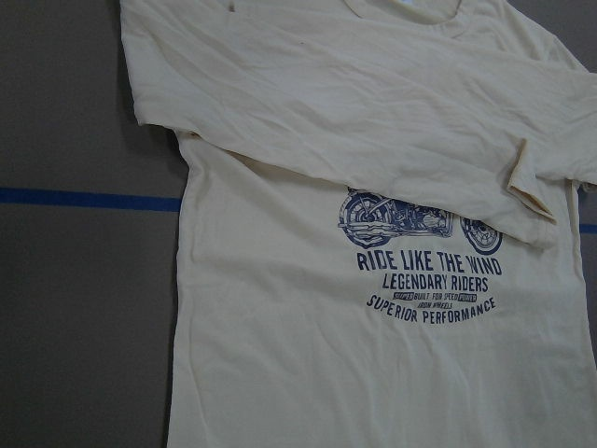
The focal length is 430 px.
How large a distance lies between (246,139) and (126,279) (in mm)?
137

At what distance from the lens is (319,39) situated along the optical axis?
15.31 inches

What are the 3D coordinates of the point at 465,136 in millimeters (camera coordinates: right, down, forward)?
(163, -87, 423)

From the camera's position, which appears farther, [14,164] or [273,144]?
[273,144]

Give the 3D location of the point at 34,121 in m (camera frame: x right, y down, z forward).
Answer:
(-0.178, -0.070, 0.290)

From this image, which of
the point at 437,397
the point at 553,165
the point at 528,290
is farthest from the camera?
the point at 553,165

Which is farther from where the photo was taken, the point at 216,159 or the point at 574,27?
the point at 574,27

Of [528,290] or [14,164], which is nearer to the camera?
[14,164]

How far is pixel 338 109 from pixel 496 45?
8.97 inches

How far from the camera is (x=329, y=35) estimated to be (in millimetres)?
394

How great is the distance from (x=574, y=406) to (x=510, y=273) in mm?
139

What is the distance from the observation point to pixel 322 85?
37.7cm

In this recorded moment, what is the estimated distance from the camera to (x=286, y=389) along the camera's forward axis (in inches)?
12.25

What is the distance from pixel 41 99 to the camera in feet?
0.967

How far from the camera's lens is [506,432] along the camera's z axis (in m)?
0.373

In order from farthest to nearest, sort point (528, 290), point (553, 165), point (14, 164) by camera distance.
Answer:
point (553, 165)
point (528, 290)
point (14, 164)

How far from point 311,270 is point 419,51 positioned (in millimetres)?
251

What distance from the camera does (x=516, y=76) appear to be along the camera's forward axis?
1.545 ft

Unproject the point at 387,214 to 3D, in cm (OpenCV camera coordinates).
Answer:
(7.6, -1.1, 37.4)

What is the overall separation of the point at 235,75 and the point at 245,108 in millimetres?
30

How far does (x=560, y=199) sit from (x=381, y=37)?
252 mm

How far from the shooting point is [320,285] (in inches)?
13.16

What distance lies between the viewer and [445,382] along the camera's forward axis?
0.360 metres
